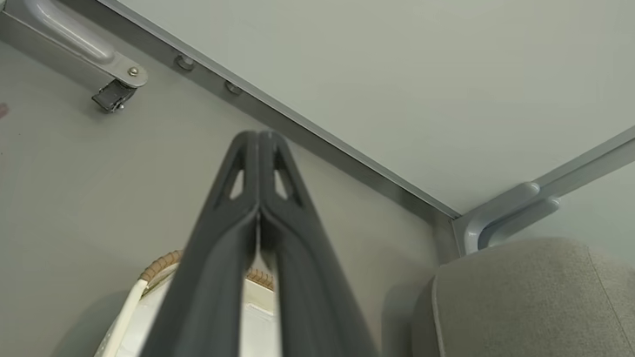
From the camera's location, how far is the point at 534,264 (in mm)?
604

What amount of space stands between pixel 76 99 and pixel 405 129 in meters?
0.552

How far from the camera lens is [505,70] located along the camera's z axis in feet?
2.255

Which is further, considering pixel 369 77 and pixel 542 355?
pixel 369 77

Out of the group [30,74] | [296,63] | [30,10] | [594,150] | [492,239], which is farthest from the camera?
[492,239]

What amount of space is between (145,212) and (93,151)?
4.39 inches

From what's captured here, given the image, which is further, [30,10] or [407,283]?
[407,283]

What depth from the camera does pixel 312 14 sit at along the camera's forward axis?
24.11 inches

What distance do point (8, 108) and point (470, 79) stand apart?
0.681 m

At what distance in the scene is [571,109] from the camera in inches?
29.26

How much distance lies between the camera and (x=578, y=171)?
856mm

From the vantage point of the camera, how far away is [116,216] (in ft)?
1.716

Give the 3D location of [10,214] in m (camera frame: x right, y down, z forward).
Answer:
(-0.347, 0.045, 0.437)

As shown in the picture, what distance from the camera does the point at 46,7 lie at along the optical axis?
46.9cm

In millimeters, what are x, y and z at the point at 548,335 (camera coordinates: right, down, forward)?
(259, 175, 544)

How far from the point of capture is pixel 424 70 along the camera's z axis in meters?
0.687

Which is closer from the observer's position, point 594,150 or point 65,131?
point 65,131

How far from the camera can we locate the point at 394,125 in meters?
0.777

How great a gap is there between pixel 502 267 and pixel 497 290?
0.108ft

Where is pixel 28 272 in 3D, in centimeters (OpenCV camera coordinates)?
(-31.1, 10.6, 42.6)

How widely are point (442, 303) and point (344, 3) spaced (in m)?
0.457

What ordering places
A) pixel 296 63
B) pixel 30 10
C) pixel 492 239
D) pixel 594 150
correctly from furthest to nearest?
pixel 492 239 → pixel 594 150 → pixel 296 63 → pixel 30 10

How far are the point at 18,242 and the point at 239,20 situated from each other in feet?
1.399
